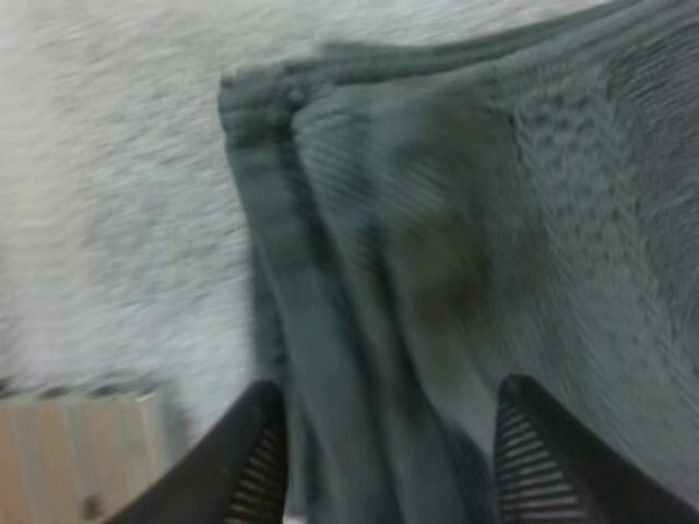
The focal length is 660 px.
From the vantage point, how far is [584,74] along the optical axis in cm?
13.6

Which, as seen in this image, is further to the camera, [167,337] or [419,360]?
[167,337]

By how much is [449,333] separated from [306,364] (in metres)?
0.032

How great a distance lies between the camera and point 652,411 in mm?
148

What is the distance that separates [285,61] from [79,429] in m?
0.144

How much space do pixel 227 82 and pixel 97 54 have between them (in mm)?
41

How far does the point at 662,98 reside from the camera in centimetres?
16.6

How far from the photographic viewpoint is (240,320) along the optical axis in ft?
0.740

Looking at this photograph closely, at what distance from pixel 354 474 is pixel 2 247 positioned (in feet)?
0.494

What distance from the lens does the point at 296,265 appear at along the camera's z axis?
0.468 ft

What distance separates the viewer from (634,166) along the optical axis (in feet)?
0.458

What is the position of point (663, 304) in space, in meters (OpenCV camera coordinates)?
(0.067, 0.007, 0.151)

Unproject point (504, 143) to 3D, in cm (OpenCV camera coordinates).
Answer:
(2.9, -2.7, 13.8)

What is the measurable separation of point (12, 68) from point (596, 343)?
0.629 feet

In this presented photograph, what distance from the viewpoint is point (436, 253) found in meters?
0.140

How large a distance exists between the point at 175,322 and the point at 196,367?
1.7 centimetres

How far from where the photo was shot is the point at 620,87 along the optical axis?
137mm

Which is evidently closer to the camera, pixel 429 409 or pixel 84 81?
pixel 429 409

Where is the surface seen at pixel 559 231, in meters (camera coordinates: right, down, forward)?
(0.041, -0.009, 0.140)

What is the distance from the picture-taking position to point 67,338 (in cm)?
22.9
